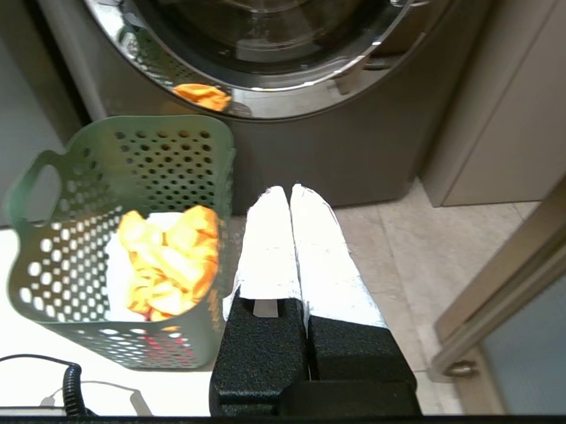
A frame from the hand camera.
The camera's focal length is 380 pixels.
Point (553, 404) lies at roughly 48.5 centimetres from the camera.
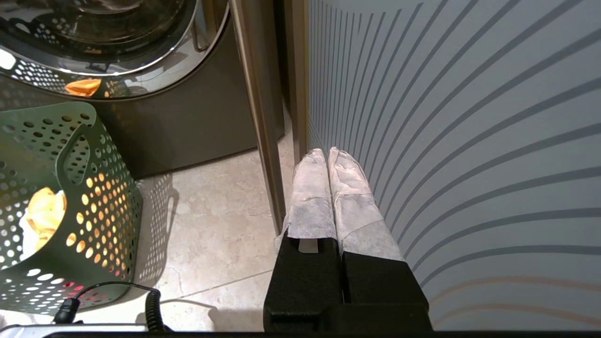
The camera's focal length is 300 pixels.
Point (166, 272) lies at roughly 73.1 centimetres from the camera.
